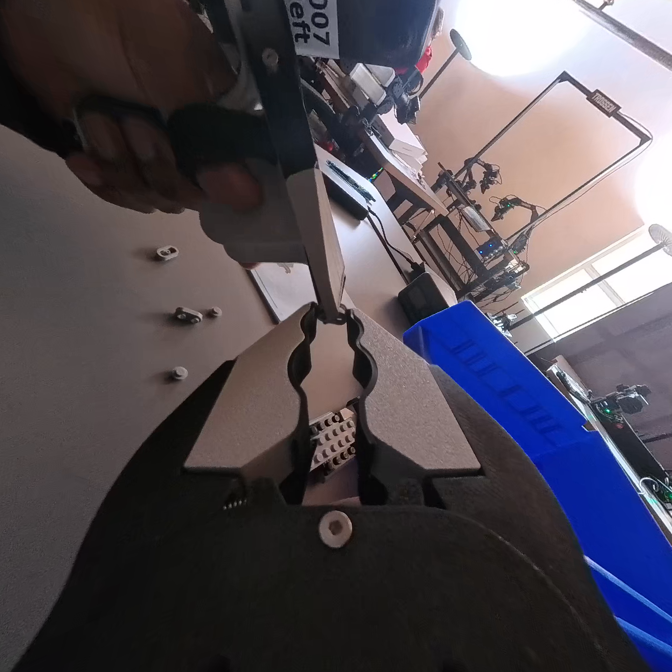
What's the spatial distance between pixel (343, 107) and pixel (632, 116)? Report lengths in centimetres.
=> It's about 336.1 cm.
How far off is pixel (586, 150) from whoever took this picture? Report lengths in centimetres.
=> It's about 290.0 cm away.
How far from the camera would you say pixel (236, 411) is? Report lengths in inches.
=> The depth is 3.0 in.
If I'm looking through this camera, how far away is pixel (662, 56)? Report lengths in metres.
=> 2.480 m or so.
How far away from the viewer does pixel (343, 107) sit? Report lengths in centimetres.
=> That's 124.0 cm.
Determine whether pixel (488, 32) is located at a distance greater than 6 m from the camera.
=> no
